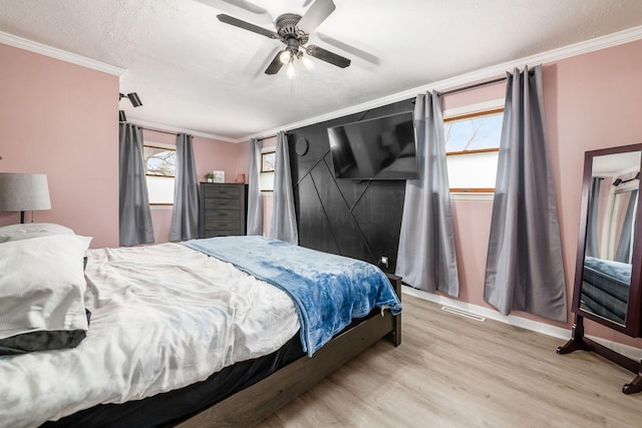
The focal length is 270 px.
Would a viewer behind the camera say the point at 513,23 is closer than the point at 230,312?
No

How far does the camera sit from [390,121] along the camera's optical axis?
9.96 feet

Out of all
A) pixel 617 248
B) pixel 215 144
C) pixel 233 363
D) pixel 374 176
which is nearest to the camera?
pixel 233 363

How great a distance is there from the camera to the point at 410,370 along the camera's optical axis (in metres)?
1.85

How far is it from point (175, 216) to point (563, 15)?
17.8ft

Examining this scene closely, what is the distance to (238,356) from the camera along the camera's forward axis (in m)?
1.20

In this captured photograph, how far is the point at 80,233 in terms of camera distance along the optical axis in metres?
2.53

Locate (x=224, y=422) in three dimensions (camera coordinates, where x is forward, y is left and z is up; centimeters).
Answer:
(119, 43, -93)

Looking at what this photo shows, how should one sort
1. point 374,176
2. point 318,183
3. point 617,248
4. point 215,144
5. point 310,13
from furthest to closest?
point 215,144, point 318,183, point 374,176, point 617,248, point 310,13

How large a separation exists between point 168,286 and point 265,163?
4.11 meters

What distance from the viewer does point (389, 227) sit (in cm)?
341

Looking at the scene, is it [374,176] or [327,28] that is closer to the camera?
[327,28]

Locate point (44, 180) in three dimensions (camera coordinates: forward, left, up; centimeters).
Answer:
(208, 215, 26)

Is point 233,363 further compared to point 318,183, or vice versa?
point 318,183

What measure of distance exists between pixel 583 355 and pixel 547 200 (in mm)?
1229

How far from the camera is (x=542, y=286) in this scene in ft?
7.67

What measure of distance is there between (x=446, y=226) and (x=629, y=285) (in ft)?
4.32

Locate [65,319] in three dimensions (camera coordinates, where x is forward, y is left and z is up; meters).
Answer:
(0.95, 0.91, -0.38)

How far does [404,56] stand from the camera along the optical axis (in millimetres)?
2428

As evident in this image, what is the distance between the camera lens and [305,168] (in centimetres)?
446

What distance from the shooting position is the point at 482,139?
2781 mm

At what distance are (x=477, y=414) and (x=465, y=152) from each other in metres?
2.35

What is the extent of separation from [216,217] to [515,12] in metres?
4.84
